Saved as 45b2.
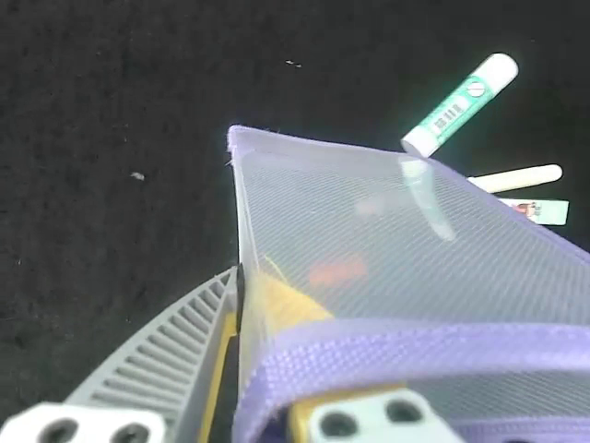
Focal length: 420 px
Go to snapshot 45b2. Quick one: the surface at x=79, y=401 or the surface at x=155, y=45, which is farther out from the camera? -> the surface at x=155, y=45
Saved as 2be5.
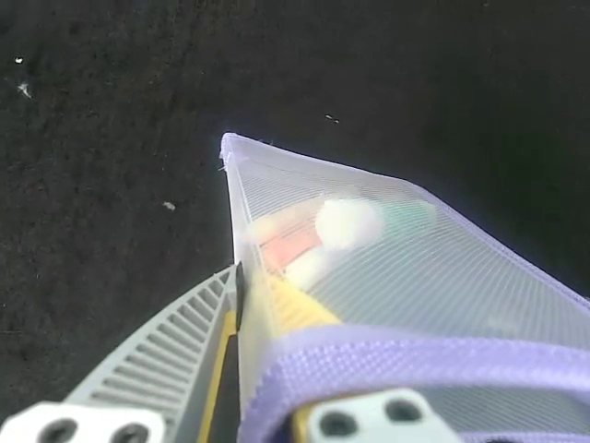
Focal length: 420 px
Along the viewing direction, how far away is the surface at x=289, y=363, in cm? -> 8.2 centimeters
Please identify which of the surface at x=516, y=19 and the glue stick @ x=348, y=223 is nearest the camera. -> the glue stick @ x=348, y=223
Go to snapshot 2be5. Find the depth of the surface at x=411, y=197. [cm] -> 27.8 centimeters
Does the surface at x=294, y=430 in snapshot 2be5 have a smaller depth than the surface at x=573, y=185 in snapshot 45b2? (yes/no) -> yes
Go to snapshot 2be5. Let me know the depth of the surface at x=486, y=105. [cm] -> 29.0 centimeters
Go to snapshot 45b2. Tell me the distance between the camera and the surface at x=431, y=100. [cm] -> 27.5 centimeters
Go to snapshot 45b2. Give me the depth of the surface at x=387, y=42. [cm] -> 26.8 centimeters
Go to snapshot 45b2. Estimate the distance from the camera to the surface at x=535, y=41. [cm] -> 27.4 centimeters
